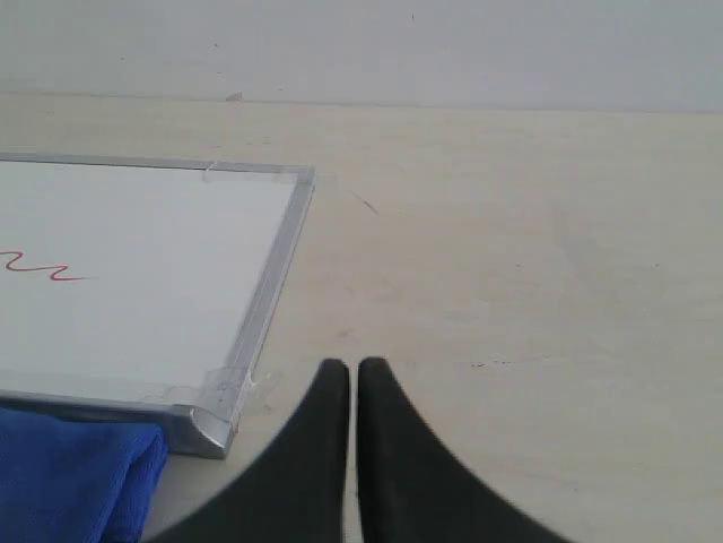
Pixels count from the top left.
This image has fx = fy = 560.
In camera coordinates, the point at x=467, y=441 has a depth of 0.306 m.
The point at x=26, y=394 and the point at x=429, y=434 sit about 0.299 m from each other.
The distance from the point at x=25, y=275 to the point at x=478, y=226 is 0.354 m.
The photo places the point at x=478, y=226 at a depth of 0.467 m.
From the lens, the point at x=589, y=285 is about 0.405 m away.
